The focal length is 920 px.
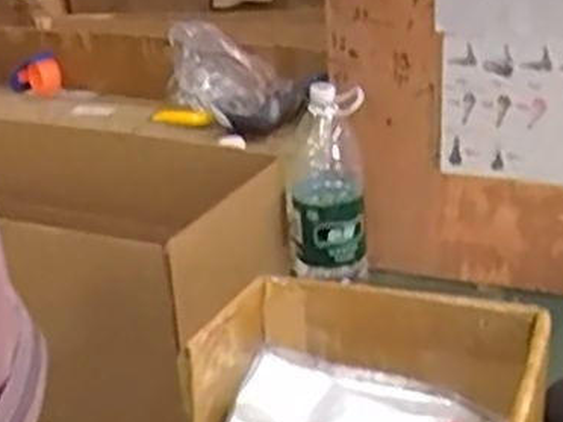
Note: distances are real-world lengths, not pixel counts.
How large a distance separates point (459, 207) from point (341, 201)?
175 millimetres

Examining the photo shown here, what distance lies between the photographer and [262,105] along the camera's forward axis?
5.619 ft

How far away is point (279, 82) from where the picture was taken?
1.806 meters

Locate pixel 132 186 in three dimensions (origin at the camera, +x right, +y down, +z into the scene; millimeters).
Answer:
(-235, -38, 1452)

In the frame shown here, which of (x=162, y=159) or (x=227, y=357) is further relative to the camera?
(x=162, y=159)

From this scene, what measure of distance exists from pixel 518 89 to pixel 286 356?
0.483 meters

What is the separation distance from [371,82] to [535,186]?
0.854ft

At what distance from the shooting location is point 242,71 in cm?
176.5

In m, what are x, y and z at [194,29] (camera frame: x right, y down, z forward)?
(-0.164, -0.342, 1.727)

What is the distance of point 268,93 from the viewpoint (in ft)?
5.847

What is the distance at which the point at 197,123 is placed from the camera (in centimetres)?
174.6

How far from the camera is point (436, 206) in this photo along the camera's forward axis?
4.296 ft

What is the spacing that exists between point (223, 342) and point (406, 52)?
0.523 meters

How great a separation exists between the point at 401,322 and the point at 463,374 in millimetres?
77

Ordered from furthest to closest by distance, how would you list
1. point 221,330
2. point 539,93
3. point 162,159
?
point 162,159 → point 539,93 → point 221,330

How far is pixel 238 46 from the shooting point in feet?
5.767

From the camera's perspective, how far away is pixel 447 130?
1.280 meters

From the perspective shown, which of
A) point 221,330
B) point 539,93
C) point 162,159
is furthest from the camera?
point 162,159

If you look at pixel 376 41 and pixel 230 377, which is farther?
pixel 376 41

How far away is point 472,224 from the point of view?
4.236ft

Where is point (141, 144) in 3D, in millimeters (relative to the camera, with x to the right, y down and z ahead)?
(-223, -106, 1464)

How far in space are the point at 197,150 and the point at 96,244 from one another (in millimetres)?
347

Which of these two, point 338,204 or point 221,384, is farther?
point 338,204
